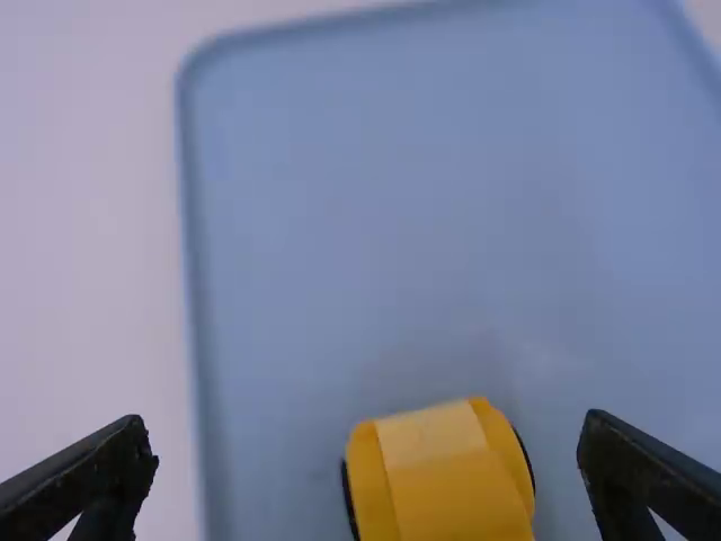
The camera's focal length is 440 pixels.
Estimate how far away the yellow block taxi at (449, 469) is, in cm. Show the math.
True span ≈ 5.5 cm
Endpoints: (346, 469), (530, 469)
Apparent span = 530 − 346 = 184 px
Distance from the camera = focal length × true span ÷ apparent span = 440 × 5.5 ÷ 184 = 13.2 cm
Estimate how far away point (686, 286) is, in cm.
18.8
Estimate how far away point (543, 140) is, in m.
0.216
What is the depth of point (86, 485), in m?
0.074
